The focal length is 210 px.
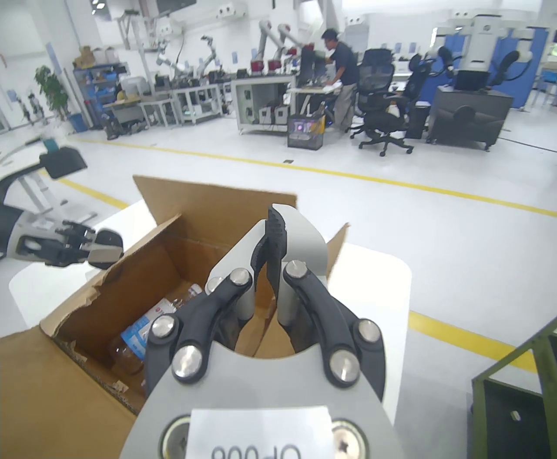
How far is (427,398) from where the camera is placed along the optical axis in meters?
0.736

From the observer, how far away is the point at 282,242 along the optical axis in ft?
0.332

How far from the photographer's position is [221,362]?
60 millimetres

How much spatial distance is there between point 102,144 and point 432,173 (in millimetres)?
5659

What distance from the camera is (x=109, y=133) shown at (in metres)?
4.485

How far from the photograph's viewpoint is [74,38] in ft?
13.047

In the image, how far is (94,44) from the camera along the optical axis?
14.192ft

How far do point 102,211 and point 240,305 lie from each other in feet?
8.388

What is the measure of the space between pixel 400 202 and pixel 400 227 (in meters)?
0.368

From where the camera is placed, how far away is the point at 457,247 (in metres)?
1.351

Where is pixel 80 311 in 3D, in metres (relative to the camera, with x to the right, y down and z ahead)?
(-0.308, 0.142, 0.326)

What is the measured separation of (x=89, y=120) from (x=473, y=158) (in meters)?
7.442

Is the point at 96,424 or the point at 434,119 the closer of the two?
the point at 96,424

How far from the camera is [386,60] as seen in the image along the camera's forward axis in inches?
104.55

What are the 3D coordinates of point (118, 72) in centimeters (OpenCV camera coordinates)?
(-341.0, -345.6, 443.7)

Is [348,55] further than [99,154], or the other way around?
[99,154]

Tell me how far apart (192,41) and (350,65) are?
4604mm

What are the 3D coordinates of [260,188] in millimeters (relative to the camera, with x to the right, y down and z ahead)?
(-99, -373, 2158)

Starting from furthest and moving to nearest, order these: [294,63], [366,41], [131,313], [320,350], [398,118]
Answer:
1. [366,41]
2. [294,63]
3. [398,118]
4. [131,313]
5. [320,350]

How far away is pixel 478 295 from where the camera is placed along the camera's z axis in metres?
1.057

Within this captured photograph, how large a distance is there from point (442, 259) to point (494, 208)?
995mm

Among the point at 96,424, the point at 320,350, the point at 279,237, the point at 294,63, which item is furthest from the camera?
the point at 294,63

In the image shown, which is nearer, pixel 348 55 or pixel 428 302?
pixel 428 302
